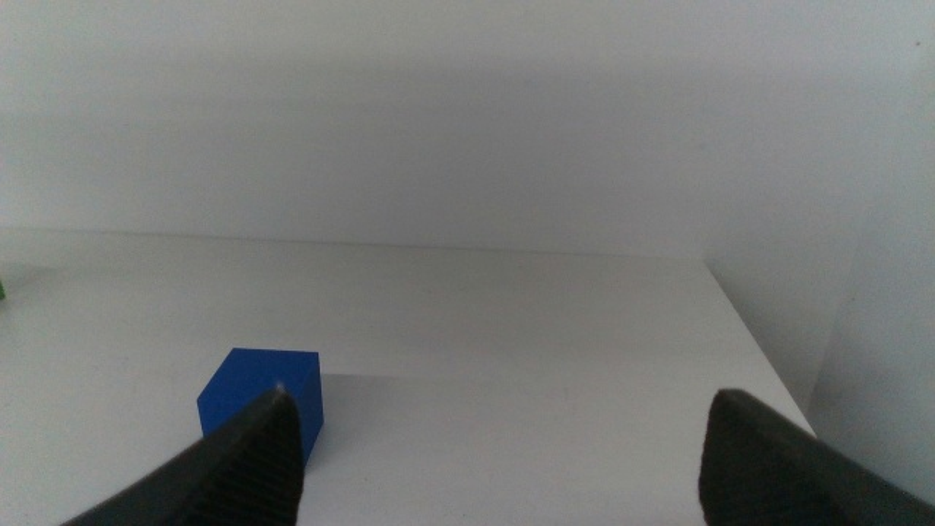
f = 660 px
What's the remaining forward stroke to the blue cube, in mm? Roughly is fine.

227

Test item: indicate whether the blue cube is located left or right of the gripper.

left

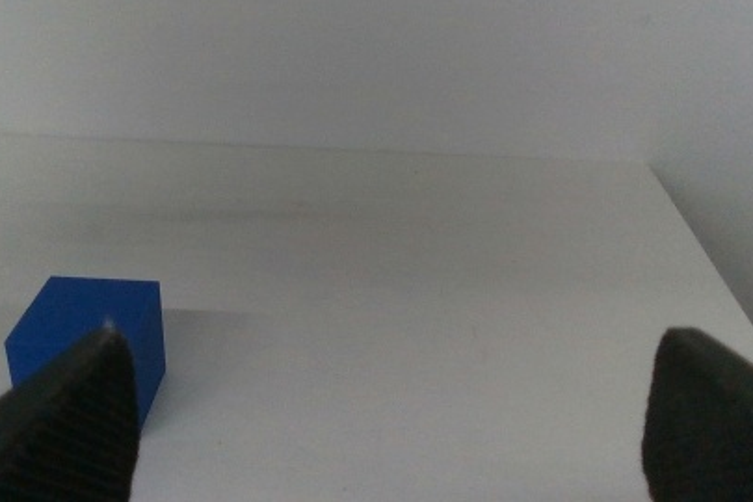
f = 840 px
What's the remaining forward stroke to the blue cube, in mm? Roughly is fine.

227

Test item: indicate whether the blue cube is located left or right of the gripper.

left

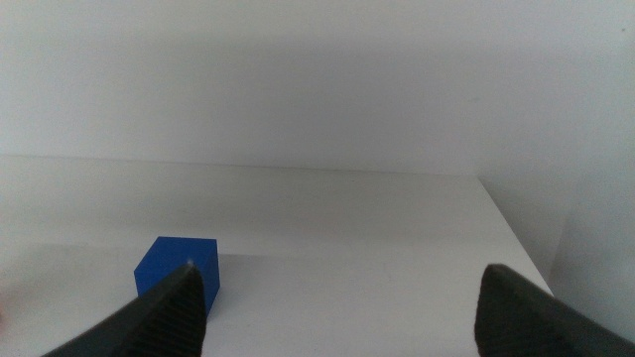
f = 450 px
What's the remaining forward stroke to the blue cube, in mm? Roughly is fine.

227

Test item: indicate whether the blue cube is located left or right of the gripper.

left

